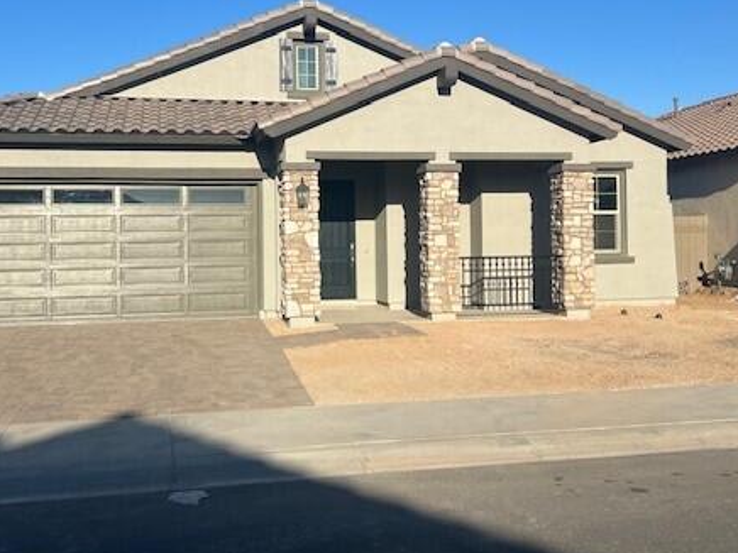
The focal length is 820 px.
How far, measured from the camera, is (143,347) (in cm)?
1235

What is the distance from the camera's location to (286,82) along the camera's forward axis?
1823cm

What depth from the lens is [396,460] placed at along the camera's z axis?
23.6 feet

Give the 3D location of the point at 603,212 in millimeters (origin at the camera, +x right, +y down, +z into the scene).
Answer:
(5084, -1411, 18030)

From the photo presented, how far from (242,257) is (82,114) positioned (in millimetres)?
4238

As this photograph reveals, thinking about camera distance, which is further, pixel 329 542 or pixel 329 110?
pixel 329 110

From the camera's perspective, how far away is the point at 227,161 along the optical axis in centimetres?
1524

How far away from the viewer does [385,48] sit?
18760 millimetres

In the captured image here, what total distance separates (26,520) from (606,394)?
6.37 metres

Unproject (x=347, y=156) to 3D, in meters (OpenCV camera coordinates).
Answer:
(-0.38, -2.14, 14.43)

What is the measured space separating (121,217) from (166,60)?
4.49 metres

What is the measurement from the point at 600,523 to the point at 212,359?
693 centimetres

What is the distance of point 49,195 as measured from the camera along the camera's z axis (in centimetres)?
1458

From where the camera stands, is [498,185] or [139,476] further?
[498,185]

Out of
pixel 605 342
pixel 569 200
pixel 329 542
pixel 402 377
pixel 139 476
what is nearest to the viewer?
pixel 329 542

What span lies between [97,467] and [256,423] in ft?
5.82

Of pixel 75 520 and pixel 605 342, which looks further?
pixel 605 342

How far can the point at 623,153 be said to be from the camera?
18046 mm

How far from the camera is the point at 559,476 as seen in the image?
682cm

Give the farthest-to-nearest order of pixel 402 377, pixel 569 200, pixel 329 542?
1. pixel 569 200
2. pixel 402 377
3. pixel 329 542

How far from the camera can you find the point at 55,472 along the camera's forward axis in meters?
6.69

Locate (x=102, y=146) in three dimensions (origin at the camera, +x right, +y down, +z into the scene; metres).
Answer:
(-4.89, -2.39, 14.61)

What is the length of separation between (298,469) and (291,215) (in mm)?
7715
